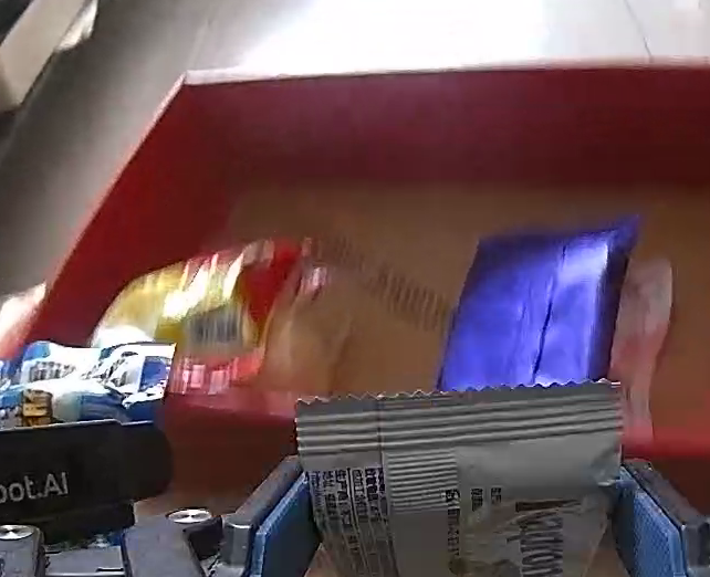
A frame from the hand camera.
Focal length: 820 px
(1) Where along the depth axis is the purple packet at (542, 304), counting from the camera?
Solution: Roughly 29.8 centimeters.
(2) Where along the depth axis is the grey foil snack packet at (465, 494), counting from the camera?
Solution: Roughly 12.5 centimeters.
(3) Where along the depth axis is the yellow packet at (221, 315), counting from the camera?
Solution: Roughly 27.6 centimeters.
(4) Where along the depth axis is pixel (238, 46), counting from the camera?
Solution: Roughly 108.4 centimeters.
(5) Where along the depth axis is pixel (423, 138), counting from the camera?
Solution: Roughly 37.9 centimeters.
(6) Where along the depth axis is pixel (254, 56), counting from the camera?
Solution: Roughly 105.8 centimeters.
